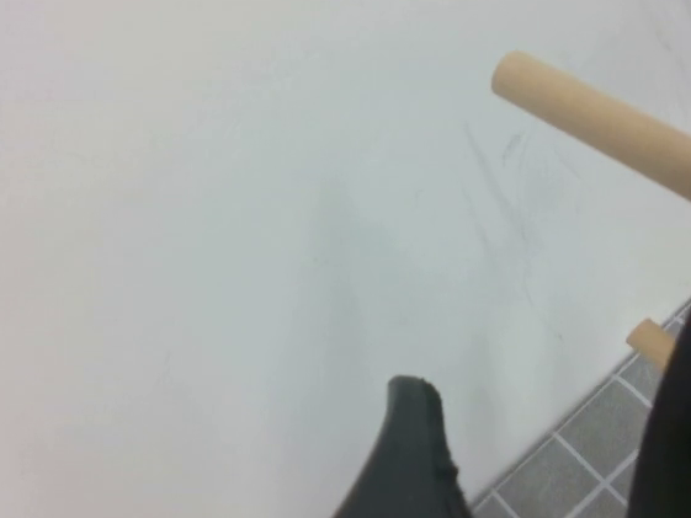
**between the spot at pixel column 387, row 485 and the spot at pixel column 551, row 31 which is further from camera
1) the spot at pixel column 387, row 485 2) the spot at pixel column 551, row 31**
2

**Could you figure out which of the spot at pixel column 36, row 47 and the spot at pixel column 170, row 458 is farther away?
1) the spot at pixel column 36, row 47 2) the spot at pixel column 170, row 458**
2

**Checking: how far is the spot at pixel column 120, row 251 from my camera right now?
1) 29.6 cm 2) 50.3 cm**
1

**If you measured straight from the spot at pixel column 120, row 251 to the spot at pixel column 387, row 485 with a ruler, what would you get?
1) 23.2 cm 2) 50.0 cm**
1

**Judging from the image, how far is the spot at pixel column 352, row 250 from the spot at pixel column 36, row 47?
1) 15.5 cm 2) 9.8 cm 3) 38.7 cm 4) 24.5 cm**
1

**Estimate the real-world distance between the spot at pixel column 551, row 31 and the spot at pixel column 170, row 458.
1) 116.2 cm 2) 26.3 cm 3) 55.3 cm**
2

